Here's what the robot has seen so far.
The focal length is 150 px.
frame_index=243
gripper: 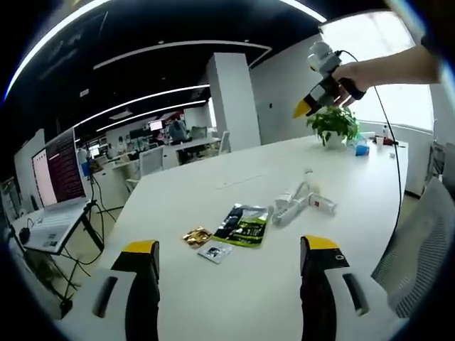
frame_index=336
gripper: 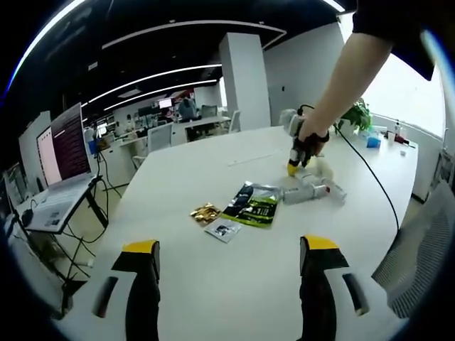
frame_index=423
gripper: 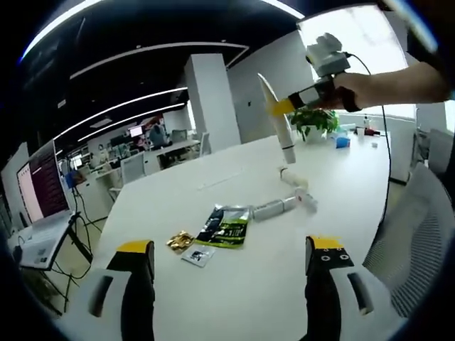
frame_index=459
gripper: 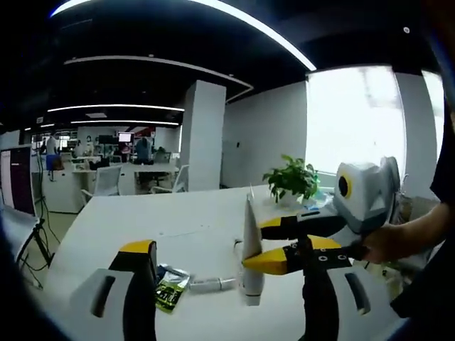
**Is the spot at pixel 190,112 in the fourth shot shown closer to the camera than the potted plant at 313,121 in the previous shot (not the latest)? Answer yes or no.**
No

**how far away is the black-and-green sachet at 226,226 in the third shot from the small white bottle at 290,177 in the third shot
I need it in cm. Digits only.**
27

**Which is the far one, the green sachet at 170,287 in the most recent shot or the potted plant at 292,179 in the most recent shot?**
potted plant

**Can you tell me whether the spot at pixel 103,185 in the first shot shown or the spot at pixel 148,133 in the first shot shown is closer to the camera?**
spot at pixel 103,185 in the first shot shown

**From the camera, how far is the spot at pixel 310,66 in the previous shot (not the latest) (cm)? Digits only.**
184

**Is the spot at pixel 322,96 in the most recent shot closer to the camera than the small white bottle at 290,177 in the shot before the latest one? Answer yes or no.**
No

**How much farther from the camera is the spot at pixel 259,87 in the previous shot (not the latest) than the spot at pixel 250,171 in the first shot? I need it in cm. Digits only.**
230

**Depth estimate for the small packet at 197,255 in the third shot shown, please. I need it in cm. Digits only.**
28

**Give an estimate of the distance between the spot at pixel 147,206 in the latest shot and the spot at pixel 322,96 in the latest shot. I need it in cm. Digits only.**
281

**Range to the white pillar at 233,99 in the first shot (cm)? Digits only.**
285

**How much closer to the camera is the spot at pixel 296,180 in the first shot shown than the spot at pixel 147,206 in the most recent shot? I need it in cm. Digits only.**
25

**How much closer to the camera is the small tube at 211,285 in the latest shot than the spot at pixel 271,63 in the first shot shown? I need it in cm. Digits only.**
259

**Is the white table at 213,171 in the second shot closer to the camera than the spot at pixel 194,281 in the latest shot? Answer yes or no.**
No

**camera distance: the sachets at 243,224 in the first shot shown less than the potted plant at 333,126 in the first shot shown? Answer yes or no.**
Yes

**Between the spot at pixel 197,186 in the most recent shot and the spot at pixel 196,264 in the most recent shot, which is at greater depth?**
spot at pixel 197,186 in the most recent shot

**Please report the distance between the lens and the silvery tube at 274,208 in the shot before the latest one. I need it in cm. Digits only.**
36

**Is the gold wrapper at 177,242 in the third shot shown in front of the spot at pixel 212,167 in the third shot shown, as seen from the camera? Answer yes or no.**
Yes

